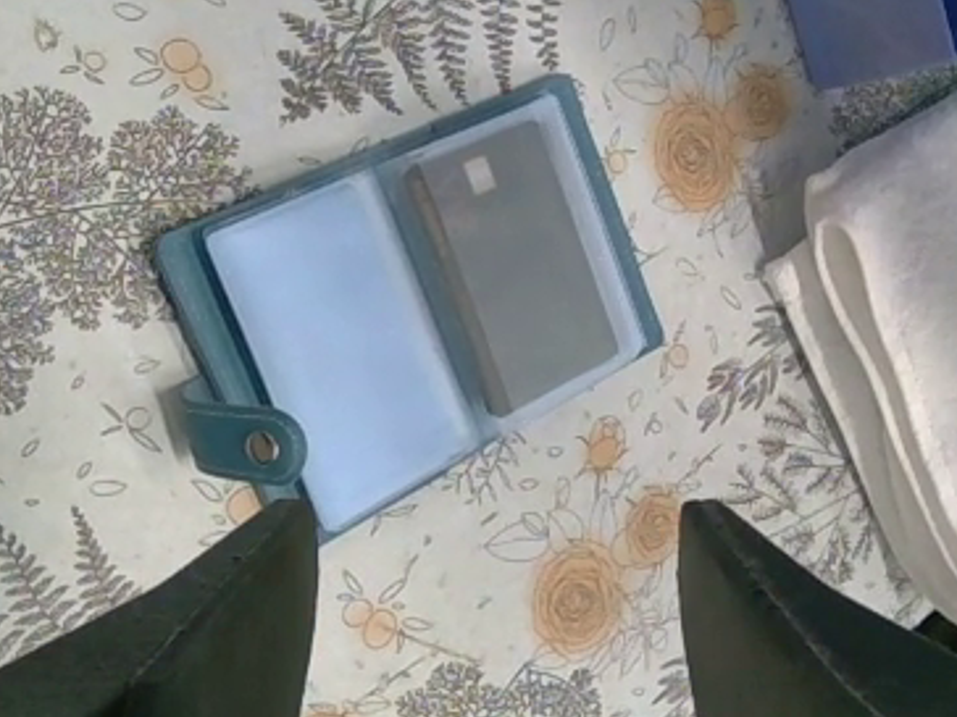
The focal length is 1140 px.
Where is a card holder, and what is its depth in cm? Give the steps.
Pixel: (408, 295)
Endpoints: (338, 164), (461, 457)
Size in the image = sqrt((461 - 338)^2 + (457 - 164)^2) = 318 px
Real size ≈ 10.0 cm
Distance from the camera = focal length * real size / size in the image = 1140 * 10.0 / 318 = 35.8 cm
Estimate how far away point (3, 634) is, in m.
0.301
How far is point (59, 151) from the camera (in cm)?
30.7
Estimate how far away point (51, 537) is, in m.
0.307
